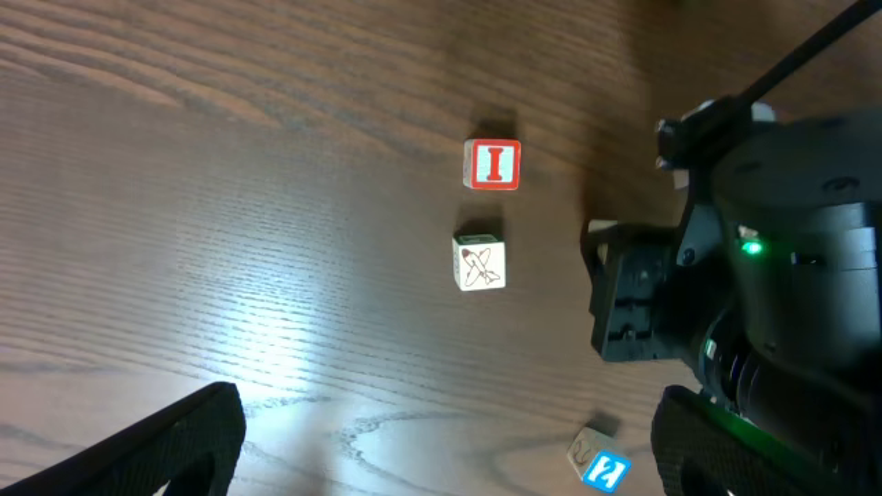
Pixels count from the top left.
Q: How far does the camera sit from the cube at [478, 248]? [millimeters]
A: The cube at [478, 248] sits about 283 mm away.
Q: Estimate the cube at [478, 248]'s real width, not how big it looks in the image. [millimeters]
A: Something like 33 mm.
